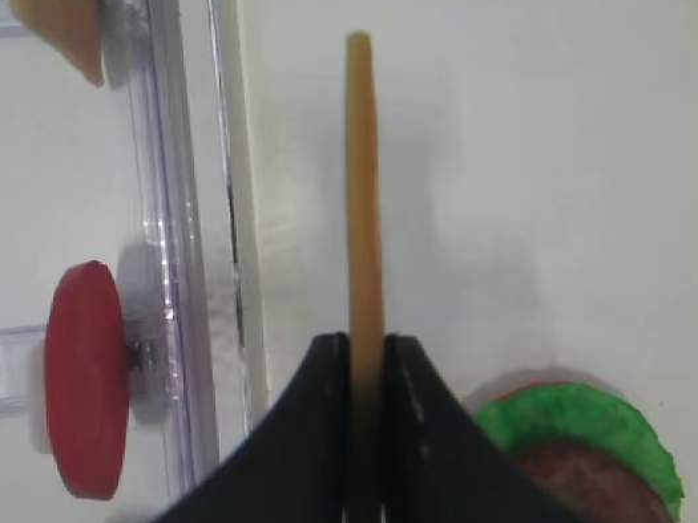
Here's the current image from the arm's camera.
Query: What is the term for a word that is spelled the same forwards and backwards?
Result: Such a word is called a palindrome.
Query: What is the distance between the camera and point (198,307), in cm?
Result: 27.3 cm.
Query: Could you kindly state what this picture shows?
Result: The picture shows a close view from a gripper of a slender orange-brown object above a pale surface, with a red oval object to the left and a green and brown round item at the lower right.
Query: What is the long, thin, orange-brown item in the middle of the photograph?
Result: A stick-like object, possibly wooden.
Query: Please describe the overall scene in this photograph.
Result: The photograph looks down on a pale surface, with a long orange-brown stick-like object extending up from dark gripper fingers at the bottom edge. On the left, a red oval object lies beside a clear, ridged strip that runs up the picture, and part of a tan object is visible in the upper left corner. In the lower right is a round item with a bright green, ruffled edge and a brown centre.
